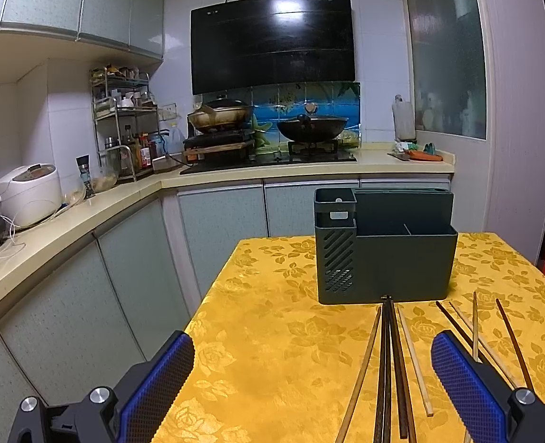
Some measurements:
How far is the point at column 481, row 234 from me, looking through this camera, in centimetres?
roughly 61.1 centimetres

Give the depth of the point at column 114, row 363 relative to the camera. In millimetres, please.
roughly 744 millimetres

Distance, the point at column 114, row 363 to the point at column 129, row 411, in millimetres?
roughly 907 millimetres

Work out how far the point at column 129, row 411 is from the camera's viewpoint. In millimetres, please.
roughly 61 millimetres

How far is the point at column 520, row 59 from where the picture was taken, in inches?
roughly 23.1 inches

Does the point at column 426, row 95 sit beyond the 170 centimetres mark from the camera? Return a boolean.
false

